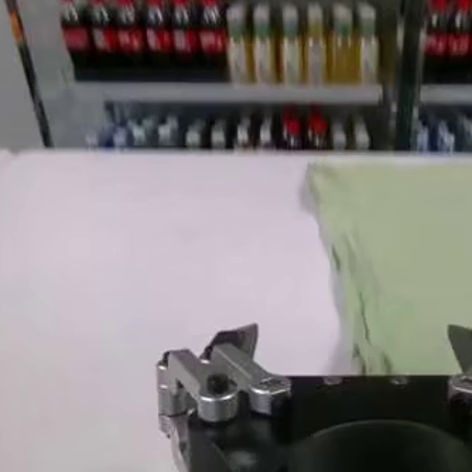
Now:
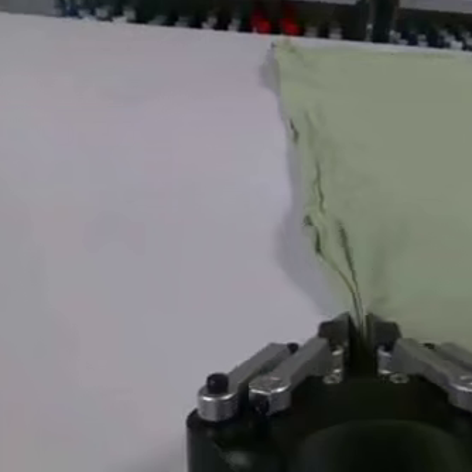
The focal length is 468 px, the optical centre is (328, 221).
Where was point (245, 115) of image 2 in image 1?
[289, 241]
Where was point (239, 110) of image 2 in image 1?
[284, 237]
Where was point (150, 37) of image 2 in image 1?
[200, 166]
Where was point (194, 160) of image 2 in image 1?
[248, 292]
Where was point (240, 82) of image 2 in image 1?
[283, 207]
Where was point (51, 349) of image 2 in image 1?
out of view
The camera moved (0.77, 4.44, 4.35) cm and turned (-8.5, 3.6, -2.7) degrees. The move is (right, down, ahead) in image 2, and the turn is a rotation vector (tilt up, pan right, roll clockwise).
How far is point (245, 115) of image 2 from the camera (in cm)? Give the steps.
Same point in image 1: (289, 241)
Lens distortion: small
Corrected for the turn = (289, 241) rotated by (8.5, -3.6, 2.7) degrees = (260, 169)
Disparity in y = 169 - 115 = 54 px
Pixels from centre = 169 - 221 = -52 px
Depth = (focal length * move down - pixels from centre * move ahead) / disparity = (468 * 4.44 - (-52) * 4.35) / 54 = (2077.92 - (-226.2)) / 54 = 2304.12 / 54 = 42.7 cm
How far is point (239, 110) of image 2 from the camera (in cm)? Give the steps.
Same point in image 1: (284, 237)
Lens distortion: small
Corrected for the turn = (284, 237) rotated by (8.5, -3.6, 2.7) degrees = (255, 164)
Disparity in y = 164 - 110 = 54 px
Pixels from centre = 164 - 221 = -57 px
Depth = (focal length * move down - pixels from centre * move ahead) / disparity = (468 * 4.44 - (-57) * 4.35) / 54 = (2077.92 - (-247.95)) / 54 = 2325.87 / 54 = 43.1 cm
